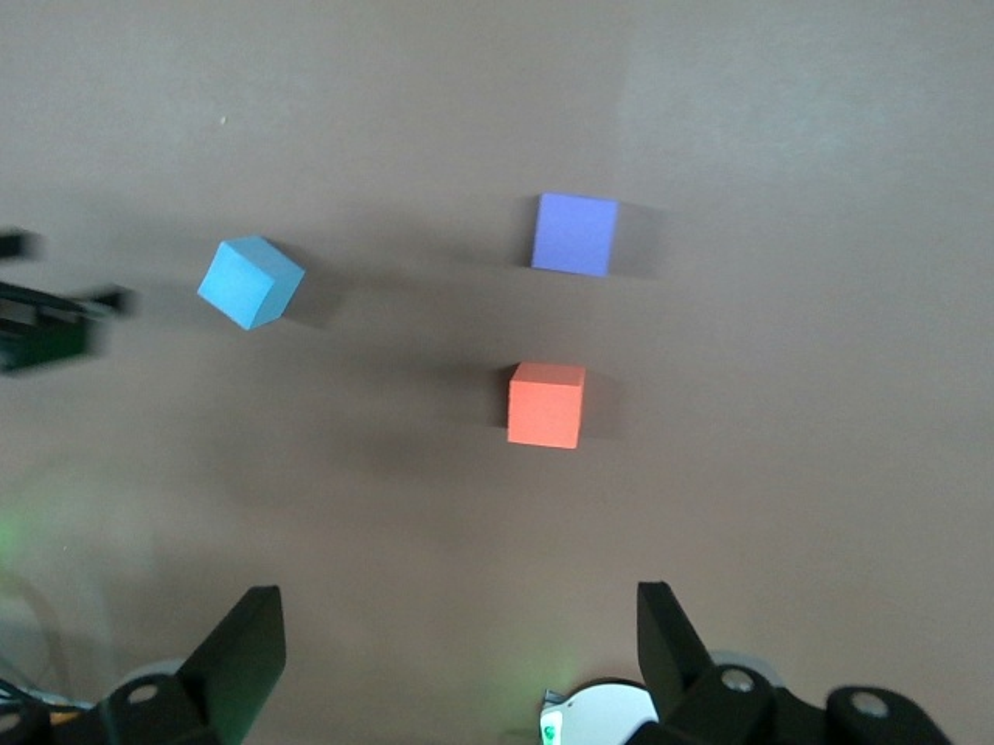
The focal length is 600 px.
What does the blue block located at [250, 283] measure across? Tell me briefly.
8.0 cm

Report the point-to-point distance between the orange block located at [544, 404] and the blue block located at [250, 283]. Tell me briefly.
It's about 28.8 cm.

What depth does the camera see the purple block located at [575, 233] at? Tell me briefly.
It's 48.7 cm away.

From this vantage point, how far off is the blue block located at [250, 283]? Tell me briefly.
Somewhere near 54.4 cm.

How far does the camera sit from the orange block located at [544, 404]? Tell me briefly.
54.0 cm from the camera.

